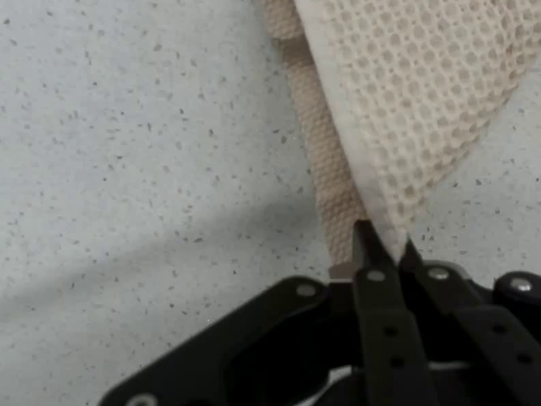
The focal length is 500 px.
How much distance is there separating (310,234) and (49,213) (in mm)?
124

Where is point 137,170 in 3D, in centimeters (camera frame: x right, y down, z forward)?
(-6.1, -1.5, 23.0)

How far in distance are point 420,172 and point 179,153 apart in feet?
0.380

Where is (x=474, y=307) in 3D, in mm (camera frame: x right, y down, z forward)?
(43, 22, 103)

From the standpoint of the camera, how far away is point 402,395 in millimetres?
78

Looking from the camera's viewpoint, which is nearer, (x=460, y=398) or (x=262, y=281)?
(x=460, y=398)

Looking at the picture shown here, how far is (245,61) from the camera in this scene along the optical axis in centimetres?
20.9

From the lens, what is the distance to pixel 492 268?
0.231 m

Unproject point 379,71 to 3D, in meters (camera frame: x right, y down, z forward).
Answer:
(0.034, -0.041, 0.154)

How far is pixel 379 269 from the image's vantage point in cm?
12.6

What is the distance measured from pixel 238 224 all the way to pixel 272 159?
3.5cm

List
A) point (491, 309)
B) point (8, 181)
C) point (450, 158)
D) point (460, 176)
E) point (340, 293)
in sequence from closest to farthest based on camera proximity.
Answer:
1. point (491, 309)
2. point (340, 293)
3. point (450, 158)
4. point (460, 176)
5. point (8, 181)

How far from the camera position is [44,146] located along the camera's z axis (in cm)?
23.0

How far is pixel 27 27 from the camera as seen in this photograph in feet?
0.698

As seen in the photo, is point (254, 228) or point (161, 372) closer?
point (161, 372)

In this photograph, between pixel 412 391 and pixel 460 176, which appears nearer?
pixel 412 391

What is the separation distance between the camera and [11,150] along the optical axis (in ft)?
0.763

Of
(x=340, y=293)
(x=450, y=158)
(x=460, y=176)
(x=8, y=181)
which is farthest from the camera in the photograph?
(x=8, y=181)

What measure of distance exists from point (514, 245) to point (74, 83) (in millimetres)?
210

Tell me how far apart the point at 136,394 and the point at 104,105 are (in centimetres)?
16.1

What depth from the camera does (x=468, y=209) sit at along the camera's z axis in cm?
22.2

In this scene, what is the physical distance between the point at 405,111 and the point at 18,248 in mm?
198

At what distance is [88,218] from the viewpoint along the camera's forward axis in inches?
9.47
